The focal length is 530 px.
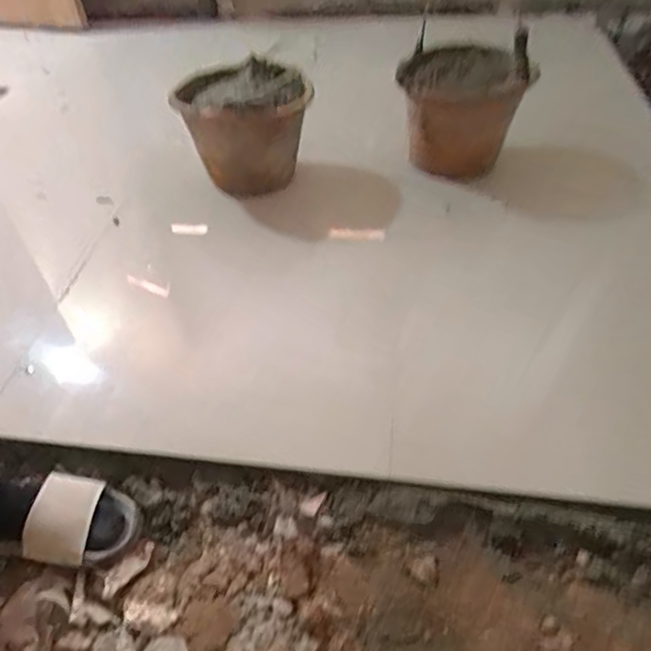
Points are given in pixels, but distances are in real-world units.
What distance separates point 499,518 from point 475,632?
13.7 cm

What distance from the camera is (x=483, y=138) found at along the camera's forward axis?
104.3 centimetres

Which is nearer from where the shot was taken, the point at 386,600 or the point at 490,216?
the point at 386,600

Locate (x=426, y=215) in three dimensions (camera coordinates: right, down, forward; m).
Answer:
(0.211, -0.230, 1.145)

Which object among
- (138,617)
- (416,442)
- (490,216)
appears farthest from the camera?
(416,442)

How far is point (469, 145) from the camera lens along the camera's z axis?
3.541ft

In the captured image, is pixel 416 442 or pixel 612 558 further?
pixel 416 442

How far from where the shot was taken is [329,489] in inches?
27.39

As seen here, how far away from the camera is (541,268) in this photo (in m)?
1.157

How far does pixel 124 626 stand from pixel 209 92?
39.20 inches

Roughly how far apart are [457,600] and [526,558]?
0.102 metres

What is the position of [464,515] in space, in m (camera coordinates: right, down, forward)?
(0.174, 0.239, 0.660)

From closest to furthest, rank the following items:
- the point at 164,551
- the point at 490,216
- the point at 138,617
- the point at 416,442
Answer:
the point at 138,617 → the point at 164,551 → the point at 490,216 → the point at 416,442

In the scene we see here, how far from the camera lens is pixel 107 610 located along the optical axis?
2.014ft

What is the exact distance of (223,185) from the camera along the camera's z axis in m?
1.177

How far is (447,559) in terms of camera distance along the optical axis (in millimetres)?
627

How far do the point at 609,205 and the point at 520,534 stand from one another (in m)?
0.812

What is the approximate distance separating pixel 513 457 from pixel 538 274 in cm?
49.5

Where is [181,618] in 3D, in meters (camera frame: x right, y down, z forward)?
(-0.170, 0.346, 0.601)

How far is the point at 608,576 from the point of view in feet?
2.011

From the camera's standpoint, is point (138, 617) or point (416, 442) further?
point (416, 442)

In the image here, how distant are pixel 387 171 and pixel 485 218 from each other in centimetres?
23.4

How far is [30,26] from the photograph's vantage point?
1.900 meters
